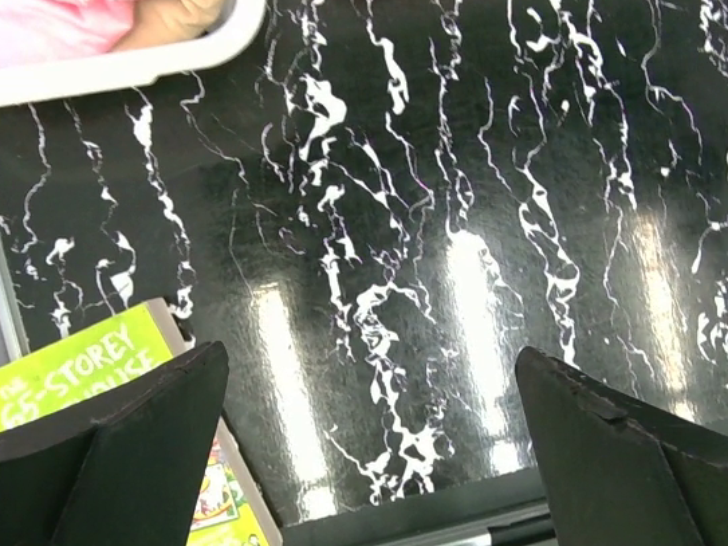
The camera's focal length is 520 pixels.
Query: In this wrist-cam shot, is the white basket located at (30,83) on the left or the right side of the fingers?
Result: left
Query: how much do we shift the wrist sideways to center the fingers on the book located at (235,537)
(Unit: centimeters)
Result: left by 9.5 cm
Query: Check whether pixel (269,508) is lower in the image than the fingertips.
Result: yes
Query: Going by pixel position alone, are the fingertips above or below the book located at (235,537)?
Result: above
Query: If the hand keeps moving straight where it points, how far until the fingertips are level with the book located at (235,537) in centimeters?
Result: approx. 1.7 cm
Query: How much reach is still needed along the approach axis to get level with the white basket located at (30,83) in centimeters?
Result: approx. 15.4 cm
